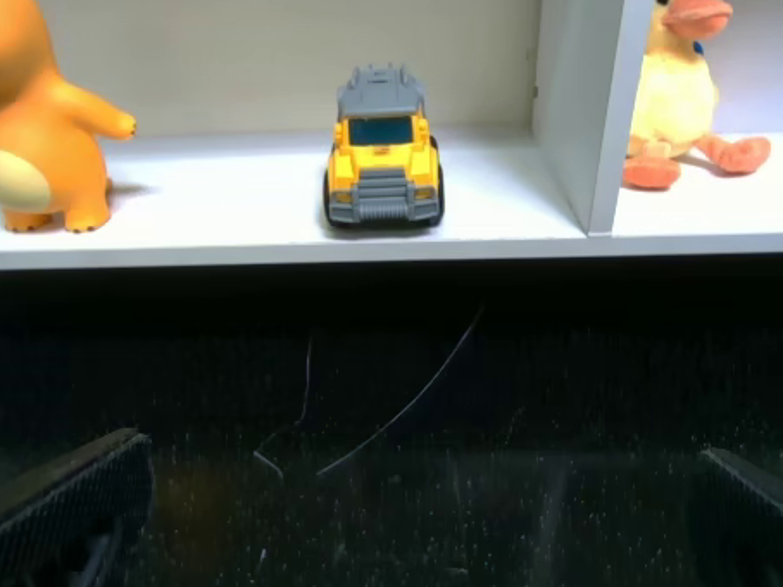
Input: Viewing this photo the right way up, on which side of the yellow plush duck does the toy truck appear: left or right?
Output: Left
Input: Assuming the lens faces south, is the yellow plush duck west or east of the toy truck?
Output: West
